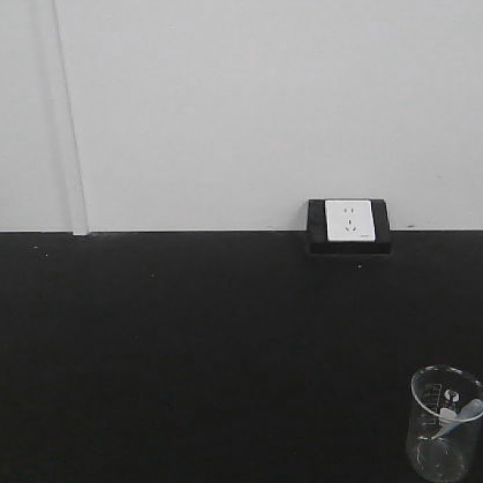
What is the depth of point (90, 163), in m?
1.041
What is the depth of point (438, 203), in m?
1.083
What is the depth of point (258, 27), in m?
0.944
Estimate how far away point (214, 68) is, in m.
0.976
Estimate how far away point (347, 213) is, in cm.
103.8
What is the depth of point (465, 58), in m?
0.978
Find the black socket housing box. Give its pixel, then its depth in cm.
(334, 226), 102.7 cm
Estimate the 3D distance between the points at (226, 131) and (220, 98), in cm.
6.1
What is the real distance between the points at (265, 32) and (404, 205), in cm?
41.1
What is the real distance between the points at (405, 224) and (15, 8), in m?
0.788
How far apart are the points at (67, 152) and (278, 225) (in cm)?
41.1
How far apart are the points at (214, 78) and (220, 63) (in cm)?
2.8
